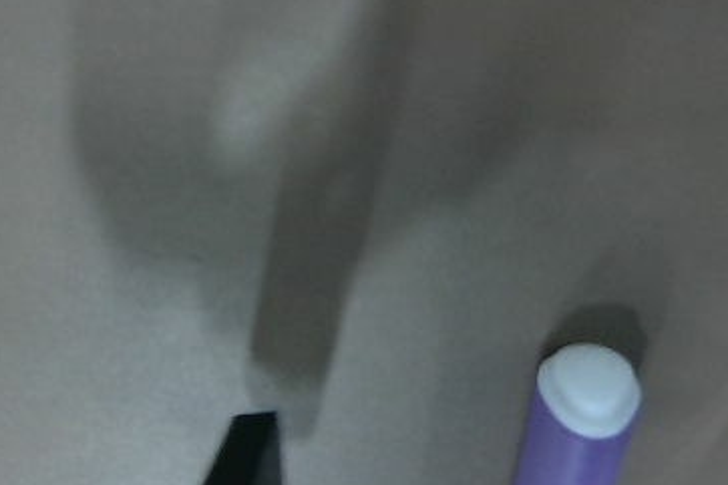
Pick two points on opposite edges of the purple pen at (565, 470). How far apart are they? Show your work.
Real span ≈ 1.5 cm
Edge pixels: (520, 460), (614, 481)
Span in pixels = √((614 − 520)² + (481 − 460)²) = 96 px
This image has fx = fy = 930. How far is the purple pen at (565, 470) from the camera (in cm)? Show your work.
Depth = focal length × real span / span in pixels = 930 × 1.5 / 96 = 14.5 cm
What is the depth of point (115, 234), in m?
0.130
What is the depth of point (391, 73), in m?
0.117
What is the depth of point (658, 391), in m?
0.149
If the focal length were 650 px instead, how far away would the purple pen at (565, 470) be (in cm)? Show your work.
Depth = focal length × real span / span in pixels = 650 × 1.5 / 96 = 10.2 cm
